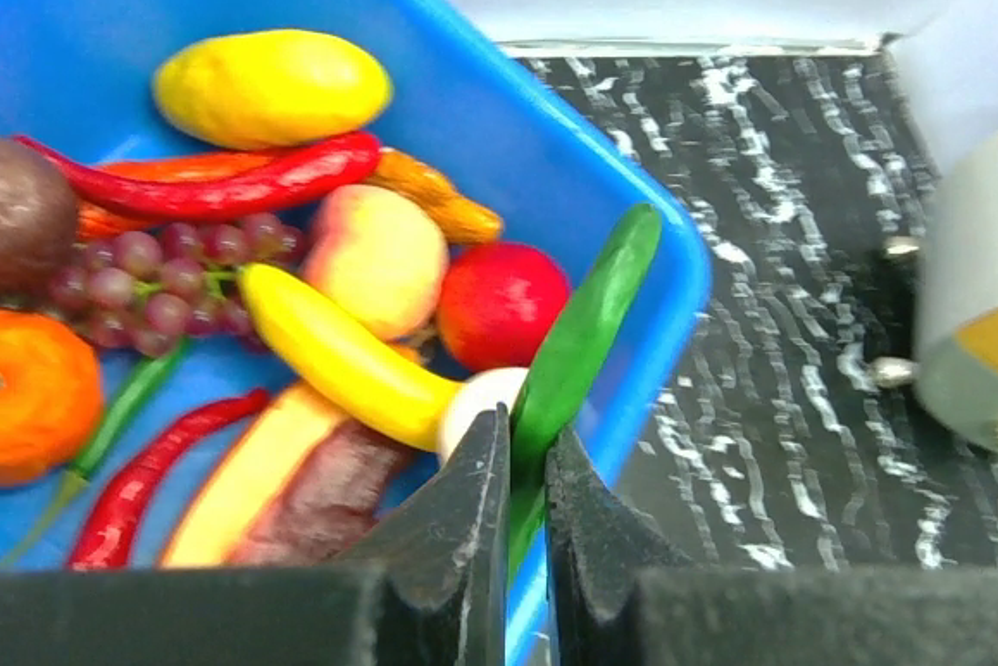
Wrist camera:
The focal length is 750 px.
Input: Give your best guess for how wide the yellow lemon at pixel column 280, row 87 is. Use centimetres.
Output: 5.1 centimetres, roughly.
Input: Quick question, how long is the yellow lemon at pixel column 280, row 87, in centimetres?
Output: around 11.8 centimetres
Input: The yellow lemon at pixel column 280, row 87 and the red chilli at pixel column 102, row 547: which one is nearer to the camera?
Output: That's the red chilli.
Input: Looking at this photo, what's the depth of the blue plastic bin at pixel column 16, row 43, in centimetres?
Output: Approximately 28.8 centimetres.
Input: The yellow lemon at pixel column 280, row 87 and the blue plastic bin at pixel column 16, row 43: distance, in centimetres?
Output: Straight line: 10.1 centimetres.
